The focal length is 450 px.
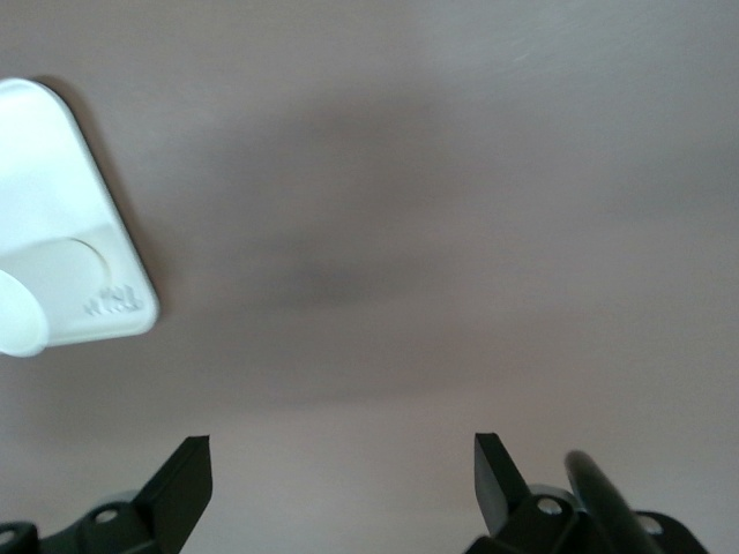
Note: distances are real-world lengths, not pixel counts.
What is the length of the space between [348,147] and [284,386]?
22.7cm

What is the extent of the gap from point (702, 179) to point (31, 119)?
0.482 metres

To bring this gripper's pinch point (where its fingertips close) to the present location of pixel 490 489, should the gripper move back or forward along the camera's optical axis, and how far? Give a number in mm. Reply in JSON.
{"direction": "back", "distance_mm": 38}

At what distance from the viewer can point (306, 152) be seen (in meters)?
0.321

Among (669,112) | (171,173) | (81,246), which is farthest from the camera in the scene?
(81,246)

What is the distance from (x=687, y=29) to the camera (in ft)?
0.835

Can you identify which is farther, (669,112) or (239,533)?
(239,533)

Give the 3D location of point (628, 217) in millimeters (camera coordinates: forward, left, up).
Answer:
(302, -175, 42)

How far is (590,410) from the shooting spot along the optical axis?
371mm

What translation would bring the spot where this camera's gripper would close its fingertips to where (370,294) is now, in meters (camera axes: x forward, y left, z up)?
(0.196, -0.009, 0.047)

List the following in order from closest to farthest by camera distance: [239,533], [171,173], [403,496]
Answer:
[171,173] < [403,496] < [239,533]

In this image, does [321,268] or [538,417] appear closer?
[321,268]

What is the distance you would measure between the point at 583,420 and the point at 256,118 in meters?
0.357

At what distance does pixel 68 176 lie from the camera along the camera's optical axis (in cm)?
35.6

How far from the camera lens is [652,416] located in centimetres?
36.4

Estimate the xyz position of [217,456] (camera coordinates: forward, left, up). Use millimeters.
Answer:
(471, 164, -188)

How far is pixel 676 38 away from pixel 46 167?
0.453 m

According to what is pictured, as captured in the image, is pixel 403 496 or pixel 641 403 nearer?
pixel 641 403

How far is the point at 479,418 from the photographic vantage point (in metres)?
0.394

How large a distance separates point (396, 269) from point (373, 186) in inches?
2.63

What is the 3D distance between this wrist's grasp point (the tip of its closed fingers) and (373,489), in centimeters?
32.9

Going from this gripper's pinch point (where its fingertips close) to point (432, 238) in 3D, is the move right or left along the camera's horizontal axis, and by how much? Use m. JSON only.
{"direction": "right", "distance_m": 0.055}

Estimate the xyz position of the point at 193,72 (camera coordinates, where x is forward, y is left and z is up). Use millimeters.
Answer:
(310, 125, 145)

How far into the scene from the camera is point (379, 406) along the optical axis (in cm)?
40.7

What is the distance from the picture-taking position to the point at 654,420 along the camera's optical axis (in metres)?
0.365

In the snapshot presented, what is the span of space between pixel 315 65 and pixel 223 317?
0.733 feet

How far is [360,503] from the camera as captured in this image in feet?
1.525
